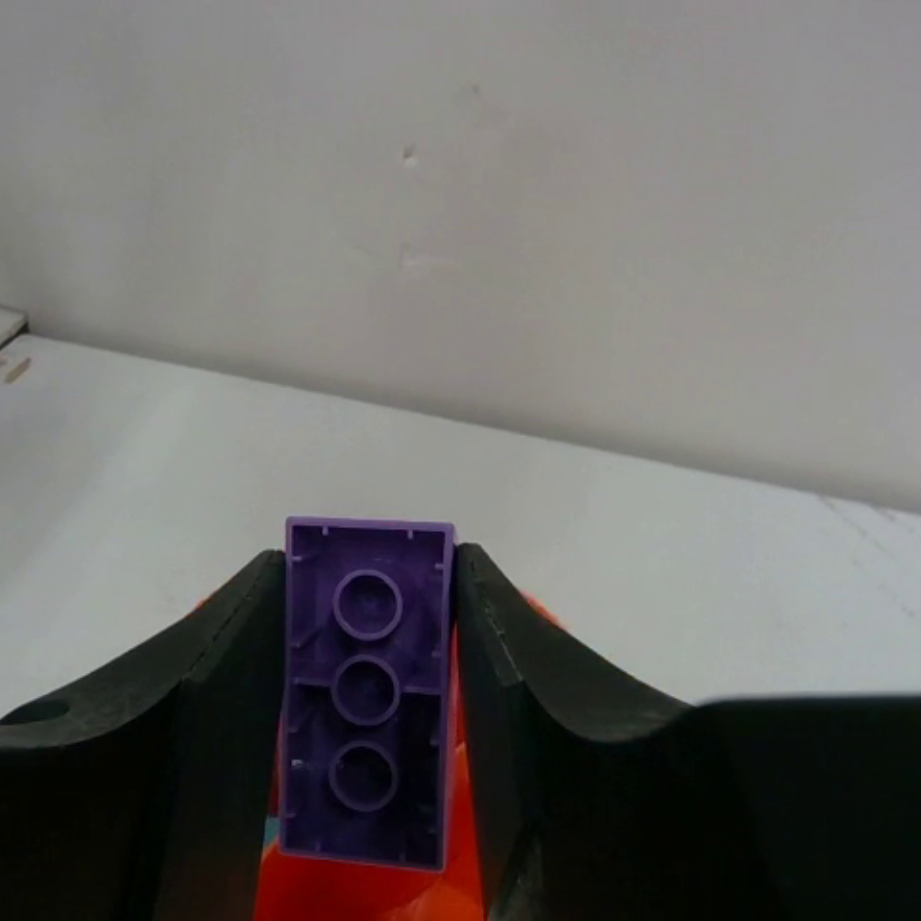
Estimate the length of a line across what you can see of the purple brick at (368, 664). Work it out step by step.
Physical size ~ 6.0 cm
Edge pixels: (364, 861), (372, 523)
Apparent size = sqrt((372 - 364)**2 + (861 - 523)**2) = 338 px
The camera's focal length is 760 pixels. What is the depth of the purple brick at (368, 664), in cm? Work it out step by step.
Distance = focal length * physical size / apparent size = 760 * 6.0 / 338 = 13.5 cm
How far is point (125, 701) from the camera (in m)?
0.076
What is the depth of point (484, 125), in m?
0.413
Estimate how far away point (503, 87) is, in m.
0.400
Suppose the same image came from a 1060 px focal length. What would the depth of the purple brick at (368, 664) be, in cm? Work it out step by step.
Distance = focal length * physical size / apparent size = 1060 * 6.0 / 338 = 18.8 cm
